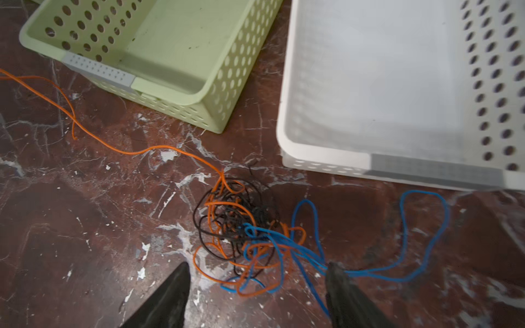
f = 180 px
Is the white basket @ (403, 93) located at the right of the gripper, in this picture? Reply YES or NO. YES
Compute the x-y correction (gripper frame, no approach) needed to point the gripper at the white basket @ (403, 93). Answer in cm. Right 17.8 cm / up 6.0 cm
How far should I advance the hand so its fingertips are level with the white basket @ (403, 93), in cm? 16.7 cm
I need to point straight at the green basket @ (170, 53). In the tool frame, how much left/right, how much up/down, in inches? Left 4.6 in / up 4.0 in
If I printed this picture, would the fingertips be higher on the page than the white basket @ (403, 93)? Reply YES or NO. NO
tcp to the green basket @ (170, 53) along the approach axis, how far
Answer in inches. 9.5 in
